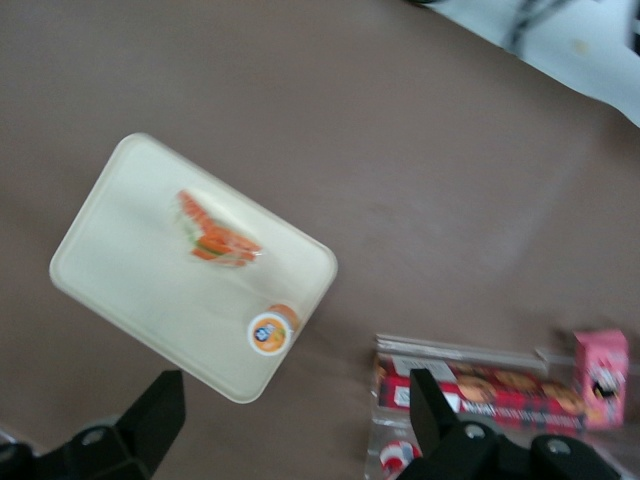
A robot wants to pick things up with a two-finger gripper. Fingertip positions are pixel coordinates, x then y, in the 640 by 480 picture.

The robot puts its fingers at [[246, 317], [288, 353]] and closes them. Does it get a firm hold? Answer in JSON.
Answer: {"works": true}

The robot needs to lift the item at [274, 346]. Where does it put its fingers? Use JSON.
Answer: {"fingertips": [[252, 309], [296, 346]]}

